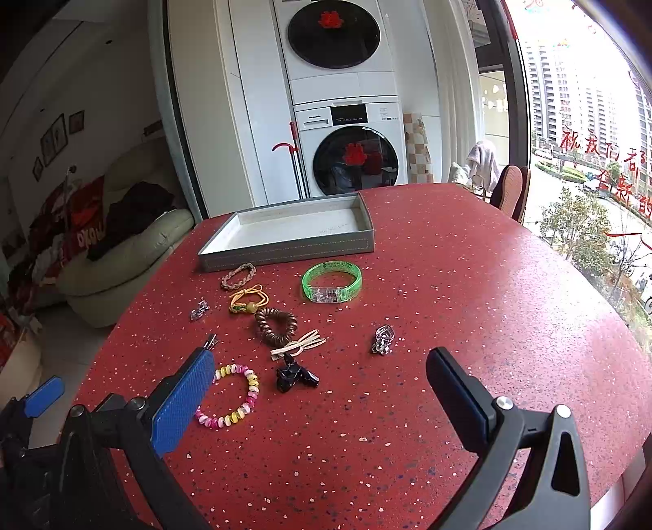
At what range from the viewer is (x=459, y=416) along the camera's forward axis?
71 millimetres

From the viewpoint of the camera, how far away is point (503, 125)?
105.4cm

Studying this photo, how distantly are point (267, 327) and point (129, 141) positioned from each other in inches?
97.20

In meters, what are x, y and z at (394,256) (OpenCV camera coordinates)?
(0.110, -0.032, 0.355)

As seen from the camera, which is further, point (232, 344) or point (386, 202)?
point (386, 202)

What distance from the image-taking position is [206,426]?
0.174m

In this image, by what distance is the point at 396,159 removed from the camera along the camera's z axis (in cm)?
130.0

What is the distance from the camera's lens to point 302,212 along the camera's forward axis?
55.1 centimetres

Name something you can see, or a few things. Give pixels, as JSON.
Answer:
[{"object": "green bangle", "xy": [332, 281]}, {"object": "pink-yellow bead bracelet", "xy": [232, 396]}, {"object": "empty grey tray", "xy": [294, 232]}]

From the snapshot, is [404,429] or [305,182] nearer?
[404,429]

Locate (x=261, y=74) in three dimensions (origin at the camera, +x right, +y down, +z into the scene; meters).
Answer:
(-0.322, -1.139, 1.032)

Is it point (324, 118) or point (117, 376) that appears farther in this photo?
point (324, 118)

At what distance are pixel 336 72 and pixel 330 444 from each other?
1499 mm

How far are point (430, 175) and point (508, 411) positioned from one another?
163.1 cm

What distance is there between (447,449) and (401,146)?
1.484 meters

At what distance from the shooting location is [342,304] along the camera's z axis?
288 mm

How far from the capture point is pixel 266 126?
3.997 ft

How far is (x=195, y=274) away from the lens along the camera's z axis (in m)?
0.415
